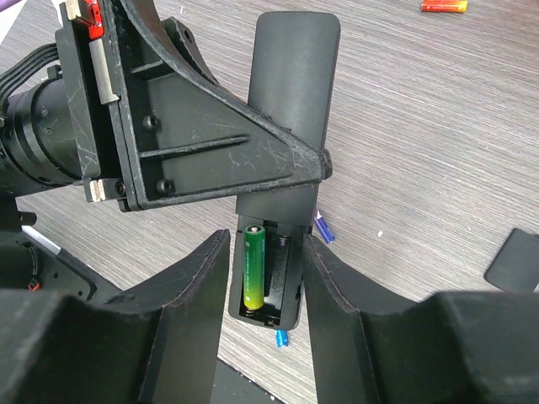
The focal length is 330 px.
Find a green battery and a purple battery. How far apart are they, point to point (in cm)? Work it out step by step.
Green battery: pixel (253, 233), depth: about 15.2 cm
Purple battery: pixel (321, 223), depth: about 32.9 cm
Difference across the image: about 5.8 cm
Depth difference = 32.9 - 15.2 = 17.7 cm
Total distance = sqrt(difference across the image^2 + depth difference^2) = sqrt(5.8^2 + 17.7^2) = 18.6 cm
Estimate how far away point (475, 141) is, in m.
0.321
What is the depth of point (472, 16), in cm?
34.1
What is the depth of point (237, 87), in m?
0.382
